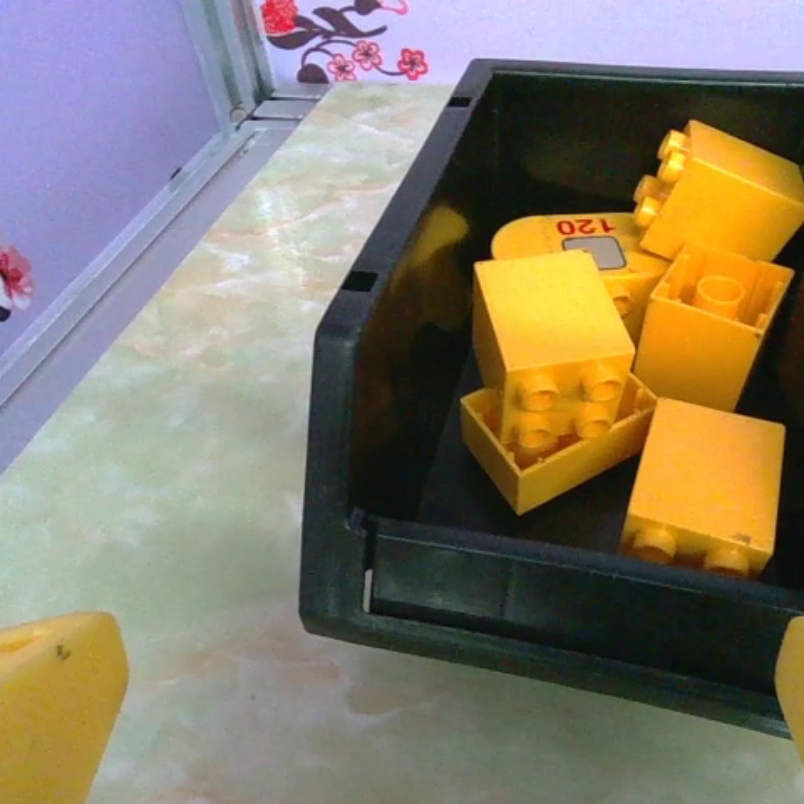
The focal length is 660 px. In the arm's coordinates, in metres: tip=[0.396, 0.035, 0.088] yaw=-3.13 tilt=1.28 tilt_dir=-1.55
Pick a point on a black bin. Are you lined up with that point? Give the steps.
Black bin: pixel (421, 561)
Going straight down, the gripper lands at: (465, 762)
Error right in the picture ≈ -0.007 m
Error up in the picture ≈ 0.026 m
Picture right, in the arm's axes = (cos(yaw), sin(yaw)) = (cos(-3.13), sin(-3.13)) = (-1.000, -0.012)
Picture up, in the arm's axes = (-sin(yaw), cos(yaw)) = (0.012, -1.000)
Move = error right · picture right + error up · picture up = -0.007 · (-1.000, -0.012) + 0.026 · (0.012, -1.000) = (0.007, -0.026) m
Goal = tip + move = (0.396, 0.035) + (0.007, -0.026) = (0.403, 0.009) m
Distance to move = √(0.007² + (-0.026)²) = 0.027 m
Lined up (within 0.02 m)? 0.027 ≥ 0.02, so no
